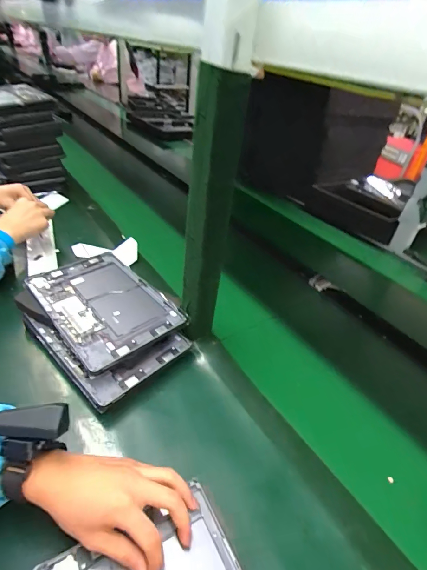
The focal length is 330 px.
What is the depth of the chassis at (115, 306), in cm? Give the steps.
Opposite edges: (73, 262), (136, 352)
Real span ≈ 18.7 cm
Apparent span = √((136 - 73)² + (352 - 262)²) = 110 px
Depth = focal length × real span / apparent span = 330 × 18.7 / 110 = 56.1 cm
